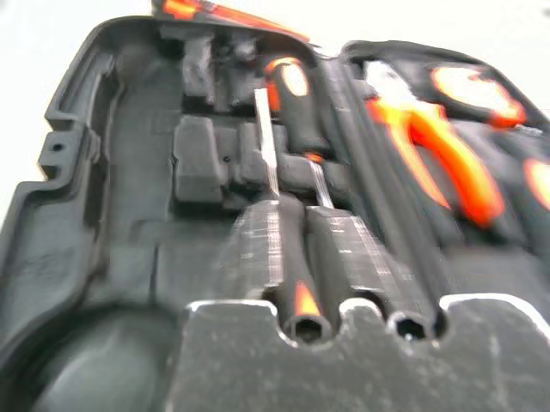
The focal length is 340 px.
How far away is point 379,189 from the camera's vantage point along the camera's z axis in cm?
15.6

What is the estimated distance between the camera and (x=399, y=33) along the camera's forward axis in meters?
0.335

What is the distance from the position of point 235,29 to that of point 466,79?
16.3 cm

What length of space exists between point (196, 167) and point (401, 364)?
11.7 cm

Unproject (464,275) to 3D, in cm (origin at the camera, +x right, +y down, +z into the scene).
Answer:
(7.9, 3.0, 14.0)

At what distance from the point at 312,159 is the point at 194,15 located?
0.167 meters

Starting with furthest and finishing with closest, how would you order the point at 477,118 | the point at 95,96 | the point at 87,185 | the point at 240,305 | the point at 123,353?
the point at 477,118 → the point at 95,96 → the point at 87,185 → the point at 123,353 → the point at 240,305

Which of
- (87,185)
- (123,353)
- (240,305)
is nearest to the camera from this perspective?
(240,305)

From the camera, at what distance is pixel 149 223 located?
0.464 ft

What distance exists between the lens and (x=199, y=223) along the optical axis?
0.142 m

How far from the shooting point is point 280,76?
20.2 centimetres

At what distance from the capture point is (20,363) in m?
0.094

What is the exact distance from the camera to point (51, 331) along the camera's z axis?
102mm

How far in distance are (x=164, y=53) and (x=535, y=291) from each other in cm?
23.4

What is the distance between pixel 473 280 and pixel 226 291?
0.117 metres

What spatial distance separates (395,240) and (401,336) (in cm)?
8.1

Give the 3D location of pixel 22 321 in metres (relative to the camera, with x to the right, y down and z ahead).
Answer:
(-0.074, 0.036, 0.099)

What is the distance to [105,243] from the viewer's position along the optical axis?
0.422 feet

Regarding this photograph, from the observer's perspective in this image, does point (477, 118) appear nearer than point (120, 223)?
No

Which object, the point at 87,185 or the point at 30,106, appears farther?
the point at 30,106

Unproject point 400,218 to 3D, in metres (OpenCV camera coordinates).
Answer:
(0.055, 0.007, 0.148)

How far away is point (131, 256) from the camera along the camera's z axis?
0.420 feet

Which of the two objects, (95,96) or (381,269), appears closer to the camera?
(381,269)
